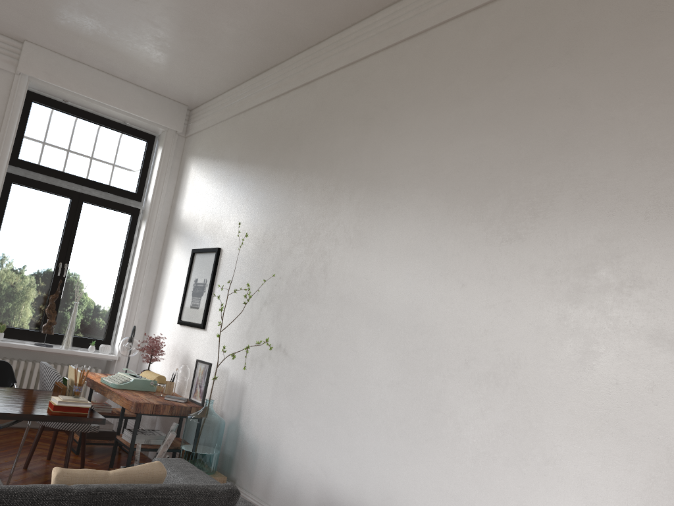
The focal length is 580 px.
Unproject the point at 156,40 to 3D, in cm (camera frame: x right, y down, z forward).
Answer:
(-171, -214, 555)

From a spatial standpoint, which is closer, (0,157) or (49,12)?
(49,12)

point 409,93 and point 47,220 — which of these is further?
point 47,220

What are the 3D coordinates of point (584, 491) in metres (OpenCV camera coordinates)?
(1.06, 0.97, 2.49)

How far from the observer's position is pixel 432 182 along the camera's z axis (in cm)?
363

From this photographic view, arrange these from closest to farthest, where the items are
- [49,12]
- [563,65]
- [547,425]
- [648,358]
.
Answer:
[648,358], [547,425], [563,65], [49,12]

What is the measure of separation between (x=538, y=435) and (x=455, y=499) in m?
0.60

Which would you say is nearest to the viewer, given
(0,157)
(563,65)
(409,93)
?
(563,65)

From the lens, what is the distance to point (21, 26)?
574 centimetres

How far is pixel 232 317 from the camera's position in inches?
209

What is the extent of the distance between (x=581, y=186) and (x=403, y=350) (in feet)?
4.53

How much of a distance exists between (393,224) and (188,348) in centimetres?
298

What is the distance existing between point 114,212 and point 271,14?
340 centimetres

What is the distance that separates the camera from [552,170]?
2.96m

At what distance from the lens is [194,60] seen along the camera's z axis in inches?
231

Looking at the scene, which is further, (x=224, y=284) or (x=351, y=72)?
(x=224, y=284)

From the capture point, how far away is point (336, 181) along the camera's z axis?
176 inches

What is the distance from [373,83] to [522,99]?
4.71ft

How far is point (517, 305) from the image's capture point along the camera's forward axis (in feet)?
9.70

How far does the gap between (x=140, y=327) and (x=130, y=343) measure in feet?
3.42

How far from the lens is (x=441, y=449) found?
3.13 metres

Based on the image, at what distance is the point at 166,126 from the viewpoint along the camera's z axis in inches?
274

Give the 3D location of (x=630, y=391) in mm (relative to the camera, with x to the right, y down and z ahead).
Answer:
(1225, 524, 2432)
